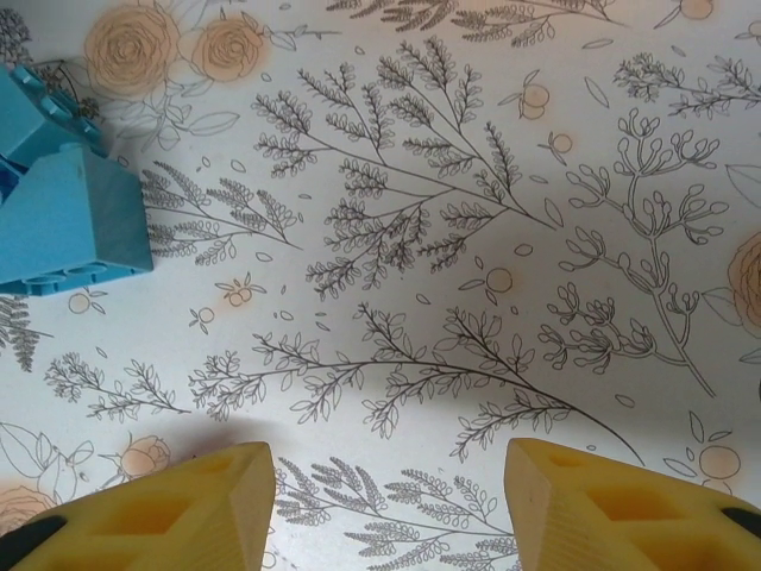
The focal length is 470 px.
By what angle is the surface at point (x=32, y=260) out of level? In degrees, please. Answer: ~2 deg
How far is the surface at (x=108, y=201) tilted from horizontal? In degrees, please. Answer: ~89 deg
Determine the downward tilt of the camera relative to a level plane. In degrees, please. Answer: ~82 deg
